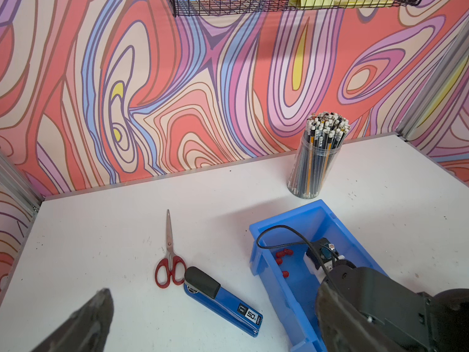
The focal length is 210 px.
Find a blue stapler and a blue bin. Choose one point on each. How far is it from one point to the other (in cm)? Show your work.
Blue stapler: pixel (206, 291), depth ~ 34.6 cm
Blue bin: pixel (313, 220), depth ~ 40.2 cm
Offset in the image plane ~ 23.0 cm
Depth offset = 40.2 - 34.6 = 5.6 cm
Total distance = sqrt(offset in the image plane**2 + depth offset**2) = sqrt(23.0**2 + 5.6**2) = 23.7 cm
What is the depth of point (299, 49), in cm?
49.4
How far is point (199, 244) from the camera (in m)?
0.464
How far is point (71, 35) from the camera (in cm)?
38.1
